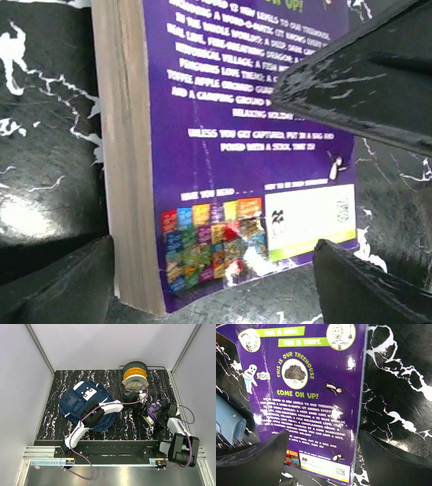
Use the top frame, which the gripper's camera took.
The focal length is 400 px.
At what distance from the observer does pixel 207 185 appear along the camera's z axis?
14.2 centimetres

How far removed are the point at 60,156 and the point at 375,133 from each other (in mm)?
109

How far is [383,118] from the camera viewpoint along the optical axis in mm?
121

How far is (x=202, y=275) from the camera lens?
137mm

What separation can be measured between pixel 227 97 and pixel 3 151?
81 millimetres

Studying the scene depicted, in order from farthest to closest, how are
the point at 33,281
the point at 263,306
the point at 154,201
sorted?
the point at 263,306, the point at 154,201, the point at 33,281

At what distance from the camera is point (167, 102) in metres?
0.132

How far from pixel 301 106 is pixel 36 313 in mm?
102

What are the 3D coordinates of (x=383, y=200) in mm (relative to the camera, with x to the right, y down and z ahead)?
(107, 25, 250)

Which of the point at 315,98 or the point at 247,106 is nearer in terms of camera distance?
the point at 315,98

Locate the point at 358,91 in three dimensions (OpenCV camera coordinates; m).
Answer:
(0.045, -0.022, 0.128)

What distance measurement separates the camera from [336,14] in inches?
7.92

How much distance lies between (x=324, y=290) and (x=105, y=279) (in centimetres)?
8.0

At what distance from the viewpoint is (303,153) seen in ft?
0.588

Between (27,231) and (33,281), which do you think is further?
(27,231)

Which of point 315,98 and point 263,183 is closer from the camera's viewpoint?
point 315,98

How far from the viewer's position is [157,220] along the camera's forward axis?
0.414 feet

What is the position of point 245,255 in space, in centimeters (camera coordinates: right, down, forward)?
(1.2, 3.7, 15.2)

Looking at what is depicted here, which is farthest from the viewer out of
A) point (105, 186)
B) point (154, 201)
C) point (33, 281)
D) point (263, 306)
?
point (263, 306)

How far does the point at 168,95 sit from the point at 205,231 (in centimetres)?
4.8

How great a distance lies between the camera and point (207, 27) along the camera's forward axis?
0.146 m

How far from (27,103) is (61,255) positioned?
2.18 inches

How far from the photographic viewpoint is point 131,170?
13.3cm
